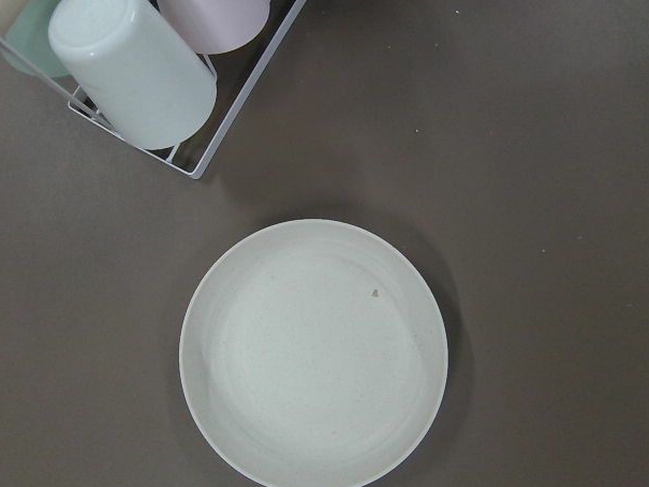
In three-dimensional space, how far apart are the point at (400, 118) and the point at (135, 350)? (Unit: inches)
11.3
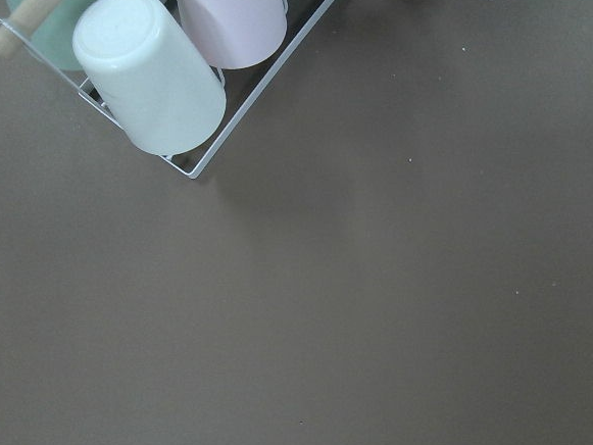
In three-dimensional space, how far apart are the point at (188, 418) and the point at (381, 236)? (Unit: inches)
8.5
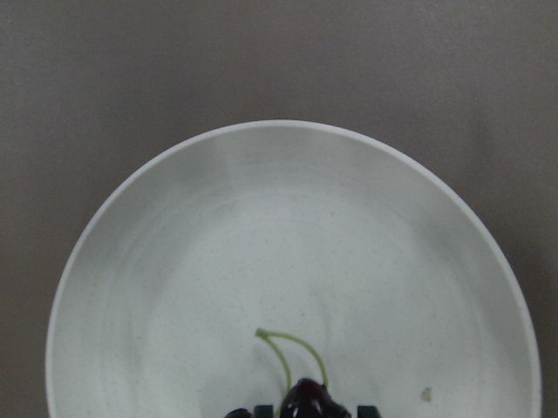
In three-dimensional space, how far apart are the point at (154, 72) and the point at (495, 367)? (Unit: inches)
8.4
